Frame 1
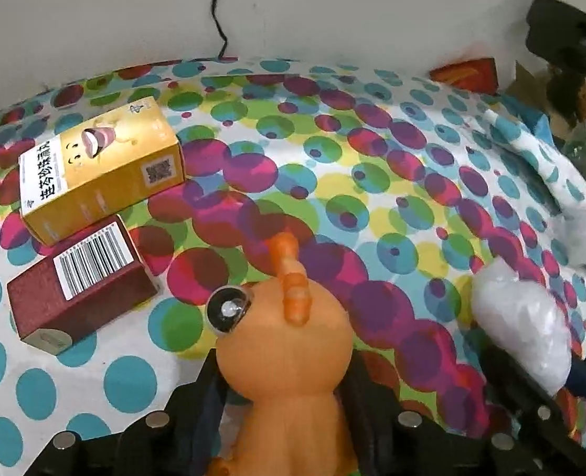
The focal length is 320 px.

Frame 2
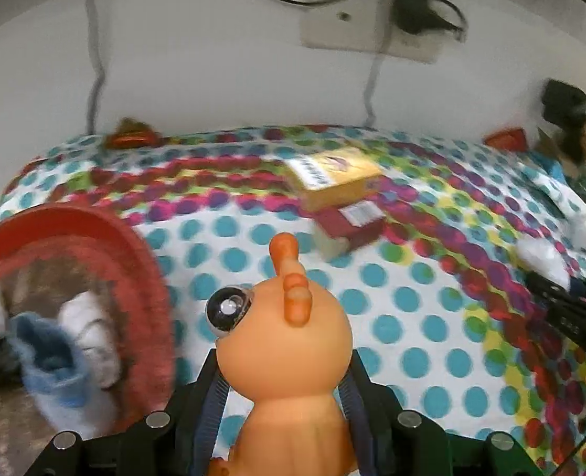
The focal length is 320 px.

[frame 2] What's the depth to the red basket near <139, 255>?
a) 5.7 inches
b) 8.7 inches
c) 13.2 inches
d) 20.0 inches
b) 8.7 inches
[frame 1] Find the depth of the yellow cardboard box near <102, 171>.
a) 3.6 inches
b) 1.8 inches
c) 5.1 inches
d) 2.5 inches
c) 5.1 inches
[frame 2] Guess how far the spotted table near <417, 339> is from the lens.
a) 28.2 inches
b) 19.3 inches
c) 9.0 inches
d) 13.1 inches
c) 9.0 inches
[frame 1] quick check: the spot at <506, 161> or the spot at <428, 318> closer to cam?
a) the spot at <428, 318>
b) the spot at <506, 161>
a) the spot at <428, 318>
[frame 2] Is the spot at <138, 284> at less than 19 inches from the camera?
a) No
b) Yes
b) Yes
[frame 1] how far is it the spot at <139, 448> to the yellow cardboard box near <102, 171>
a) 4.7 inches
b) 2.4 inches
a) 4.7 inches
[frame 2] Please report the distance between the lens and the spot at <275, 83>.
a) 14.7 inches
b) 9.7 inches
a) 14.7 inches
